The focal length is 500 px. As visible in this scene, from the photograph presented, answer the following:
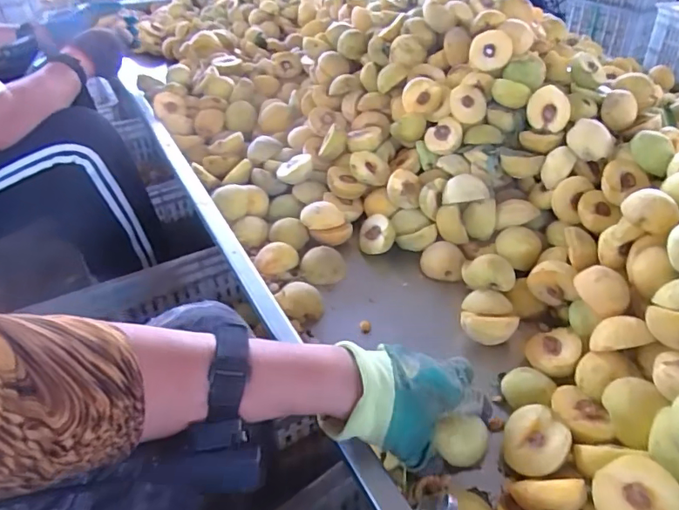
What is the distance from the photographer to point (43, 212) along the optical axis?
0.96 meters

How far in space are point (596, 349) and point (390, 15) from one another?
668 mm

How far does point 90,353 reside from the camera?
342mm

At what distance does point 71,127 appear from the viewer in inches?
35.08

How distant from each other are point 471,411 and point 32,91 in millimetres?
845

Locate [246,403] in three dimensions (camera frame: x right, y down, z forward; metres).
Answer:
(-0.063, 0.102, 0.372)

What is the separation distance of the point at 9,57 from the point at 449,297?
1016 millimetres

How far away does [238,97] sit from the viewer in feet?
3.14

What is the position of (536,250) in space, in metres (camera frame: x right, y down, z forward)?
(0.256, -0.007, 0.621)

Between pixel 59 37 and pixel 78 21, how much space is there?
0.06 metres

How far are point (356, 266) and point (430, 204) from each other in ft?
0.44

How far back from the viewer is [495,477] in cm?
46.4

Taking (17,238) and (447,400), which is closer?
(447,400)

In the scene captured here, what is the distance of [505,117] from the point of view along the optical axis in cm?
69.4

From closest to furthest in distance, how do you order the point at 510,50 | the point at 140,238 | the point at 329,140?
the point at 510,50 → the point at 329,140 → the point at 140,238

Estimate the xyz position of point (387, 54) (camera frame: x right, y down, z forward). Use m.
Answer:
(0.081, -0.334, 0.791)

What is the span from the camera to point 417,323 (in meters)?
0.61

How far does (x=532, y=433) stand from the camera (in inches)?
17.97

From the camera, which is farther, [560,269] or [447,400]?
[560,269]

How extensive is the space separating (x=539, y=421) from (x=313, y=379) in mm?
224

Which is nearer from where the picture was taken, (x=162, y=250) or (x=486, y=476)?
(x=486, y=476)

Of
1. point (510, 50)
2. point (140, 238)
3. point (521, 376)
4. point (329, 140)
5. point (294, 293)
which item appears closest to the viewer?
point (521, 376)

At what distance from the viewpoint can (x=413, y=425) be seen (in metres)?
0.41
